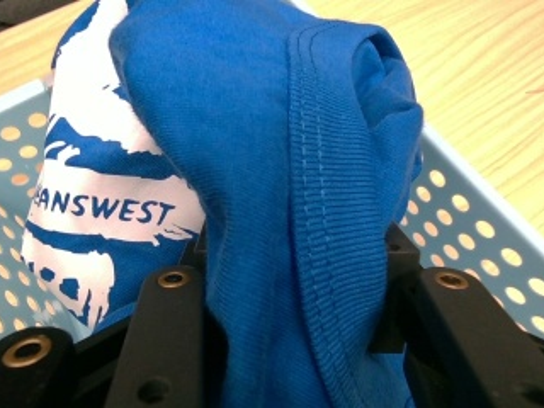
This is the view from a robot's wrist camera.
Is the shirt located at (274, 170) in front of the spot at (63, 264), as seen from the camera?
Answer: yes
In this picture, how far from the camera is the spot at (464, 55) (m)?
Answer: 0.304 m
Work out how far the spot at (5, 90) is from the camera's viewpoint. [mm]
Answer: 289 mm
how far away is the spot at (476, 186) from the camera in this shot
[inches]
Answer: 6.3 in
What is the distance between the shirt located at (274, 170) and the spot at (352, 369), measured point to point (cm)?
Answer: 4.1 cm
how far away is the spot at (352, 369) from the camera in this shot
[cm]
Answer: 7.1 cm
